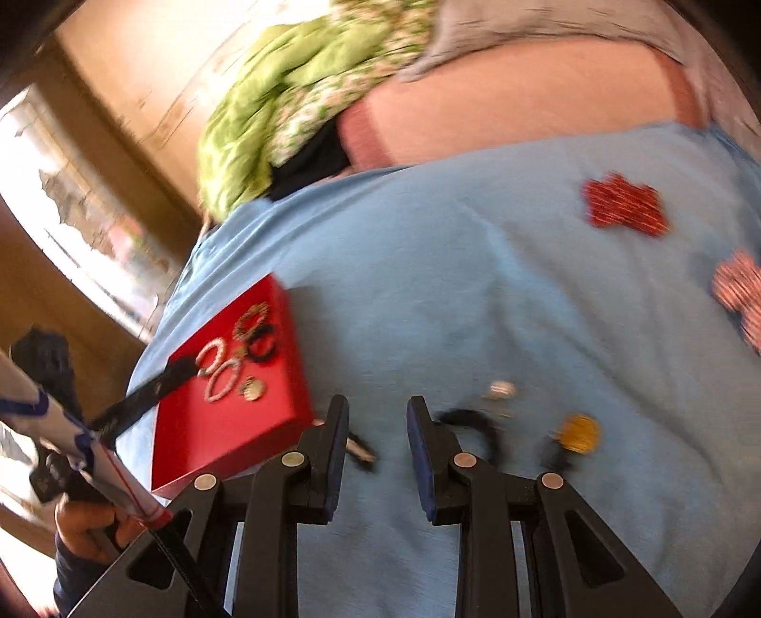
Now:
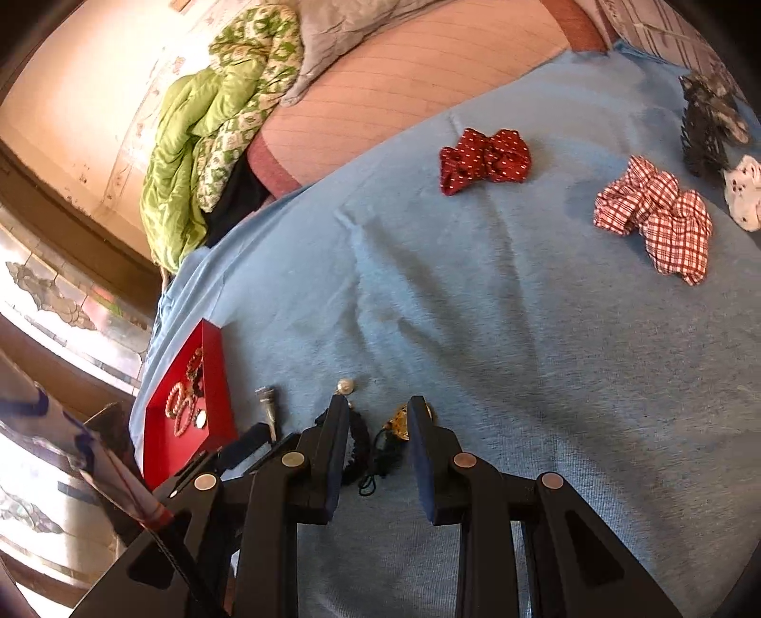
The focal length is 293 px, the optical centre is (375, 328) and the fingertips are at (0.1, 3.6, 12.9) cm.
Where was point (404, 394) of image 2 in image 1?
[571, 408]
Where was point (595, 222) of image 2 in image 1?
[713, 294]
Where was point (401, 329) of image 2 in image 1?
[565, 343]
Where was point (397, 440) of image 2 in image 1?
[567, 452]
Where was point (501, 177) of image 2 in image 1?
[641, 226]
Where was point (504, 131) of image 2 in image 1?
[646, 186]
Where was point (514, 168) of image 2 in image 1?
[652, 223]
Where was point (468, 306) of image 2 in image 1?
[626, 337]
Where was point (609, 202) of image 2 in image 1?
[726, 282]
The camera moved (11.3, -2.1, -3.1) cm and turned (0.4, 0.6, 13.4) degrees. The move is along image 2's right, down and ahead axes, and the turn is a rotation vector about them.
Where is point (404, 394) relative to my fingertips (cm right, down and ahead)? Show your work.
Match in image 1: (571, 408)
Lens distortion: too large to triangulate
Depth ≈ 18.1 cm
Right of the camera = (x - centre x) × depth / focal length = (404 - 375) × 18.1 / 293 = 1.8 cm
Down from the camera = (y - centre y) × depth / focal length = (394 - 328) × 18.1 / 293 = 4.1 cm
Offset = (right, down, depth) - fingertips = (1.8, 4.1, 18.1) - (0.1, 3.6, 12.9) = (1.7, 0.5, 5.2) cm
Between the fingers? no
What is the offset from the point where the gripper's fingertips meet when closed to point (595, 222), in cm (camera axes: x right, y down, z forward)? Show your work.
Match in image 1: (713, 294)
Lens distortion: too large to triangulate
Depth ≈ 13.2 cm
Right of the camera ≈ 13.4 cm
Down from the camera ≈ -6.4 cm
Offset = (right, down, depth) - fingertips = (13.4, -6.4, 13.2) - (0.1, 3.6, 12.9) = (13.3, -10.0, 0.3) cm
Between the fingers? no
